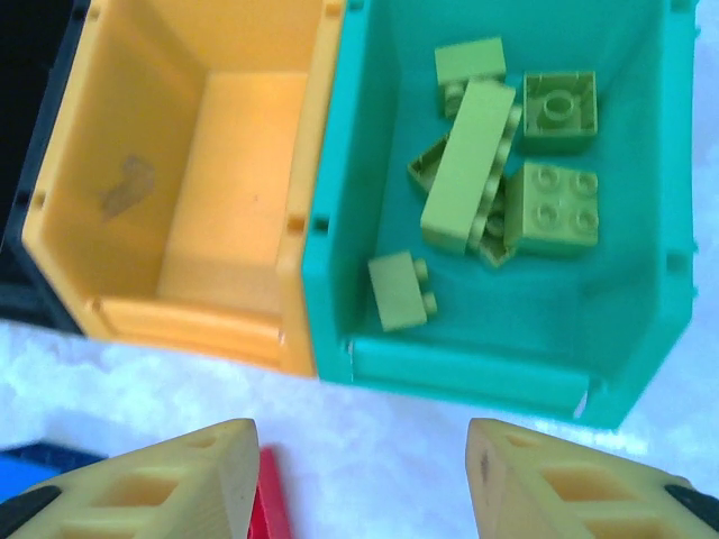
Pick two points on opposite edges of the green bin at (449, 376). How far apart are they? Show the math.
Real span ≈ 12.0 cm
Opposite edges: (311, 213), (691, 213)
Span in the image = 691 - 311 = 380 px
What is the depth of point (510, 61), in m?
0.22
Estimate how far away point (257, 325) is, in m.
0.19
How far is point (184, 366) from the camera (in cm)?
24.2
